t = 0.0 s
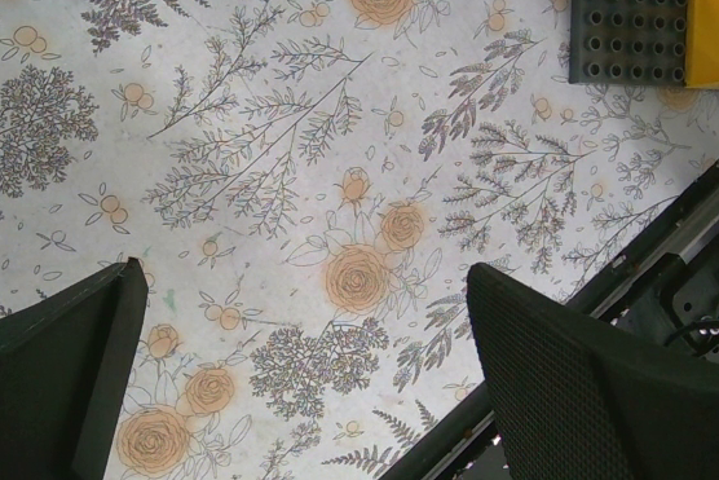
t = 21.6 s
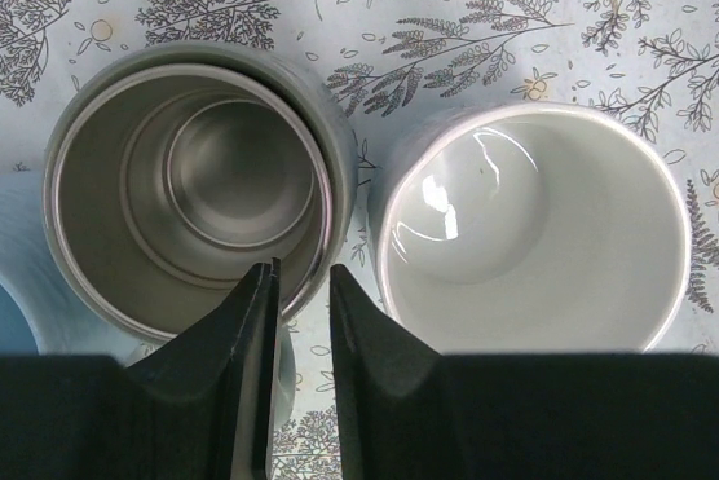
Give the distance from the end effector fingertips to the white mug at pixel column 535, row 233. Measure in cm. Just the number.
13.4
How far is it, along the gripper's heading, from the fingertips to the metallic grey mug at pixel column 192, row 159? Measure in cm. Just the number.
7.0
